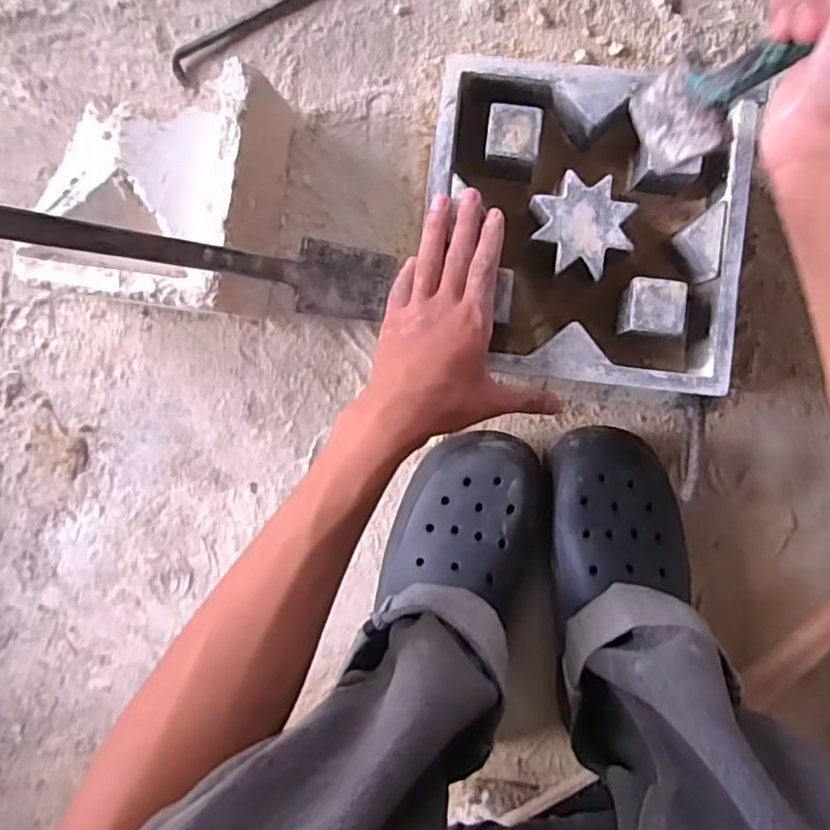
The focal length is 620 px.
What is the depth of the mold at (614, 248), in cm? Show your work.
Opposite edges: (425, 192), (748, 226)
Actual size ~ 25.2 cm
Size in the image = sqrt((748 - 425)**2 + (226 - 192)**2) = 325 px
Distance from the camera = focal length * actual size / size in the image = 620 * 25.2 / 325 = 48.1 cm
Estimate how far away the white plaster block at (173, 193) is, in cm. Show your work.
Opposite edges: (15, 248), (281, 249)
Actual size ~ 22.9 cm
Size in the image = sqrt((281 - 15)**2 + (249 - 248)**2) = 266 px
Distance from the camera = focal length * actual size / size in the image = 620 * 22.9 / 266 = 53.4 cm
